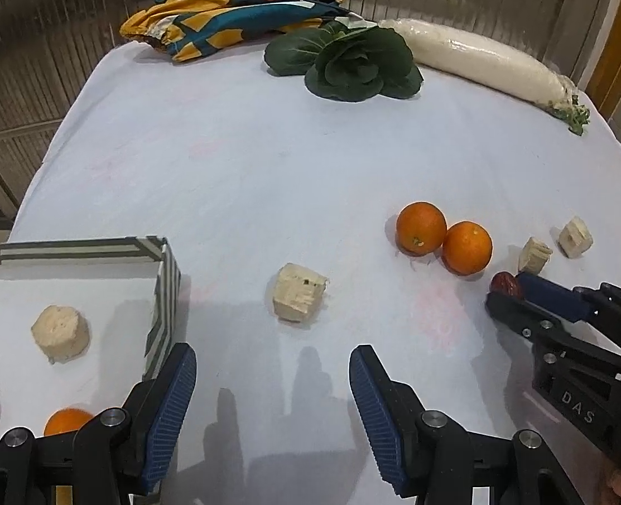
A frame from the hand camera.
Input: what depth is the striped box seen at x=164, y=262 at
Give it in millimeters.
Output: about 156 millimeters
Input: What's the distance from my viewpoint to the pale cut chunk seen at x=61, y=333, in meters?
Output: about 0.141 meters
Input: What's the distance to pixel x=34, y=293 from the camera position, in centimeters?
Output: about 16.9 centimeters
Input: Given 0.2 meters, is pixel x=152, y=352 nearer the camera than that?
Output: yes
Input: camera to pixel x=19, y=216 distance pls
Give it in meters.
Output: about 0.229 meters
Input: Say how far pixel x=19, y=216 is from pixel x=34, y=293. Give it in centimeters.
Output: about 12.1 centimeters
